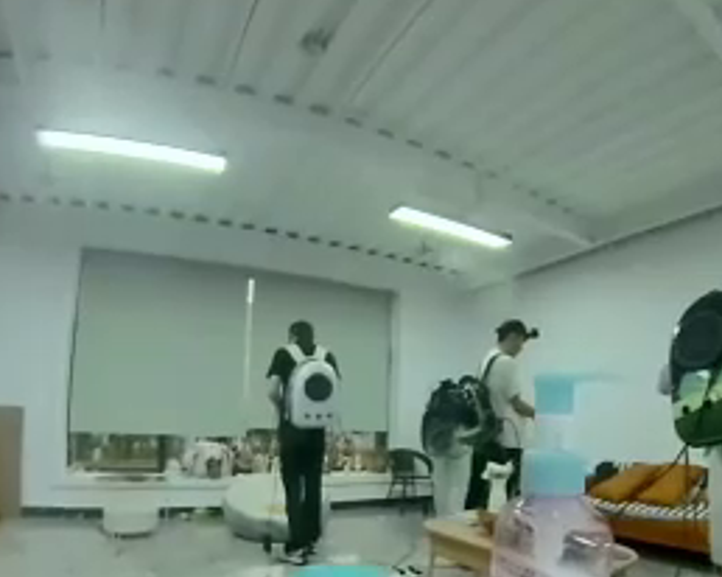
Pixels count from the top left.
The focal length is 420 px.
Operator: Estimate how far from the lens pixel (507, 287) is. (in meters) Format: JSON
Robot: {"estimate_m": 4.861}
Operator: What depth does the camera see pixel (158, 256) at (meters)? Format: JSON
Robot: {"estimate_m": 4.060}
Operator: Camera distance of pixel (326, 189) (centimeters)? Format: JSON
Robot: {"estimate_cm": 369.6}
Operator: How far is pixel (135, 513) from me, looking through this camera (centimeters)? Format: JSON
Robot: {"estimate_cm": 266.2}
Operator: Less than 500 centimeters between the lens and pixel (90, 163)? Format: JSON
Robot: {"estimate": true}
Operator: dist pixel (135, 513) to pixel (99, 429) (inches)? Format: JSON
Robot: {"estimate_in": 44.3}
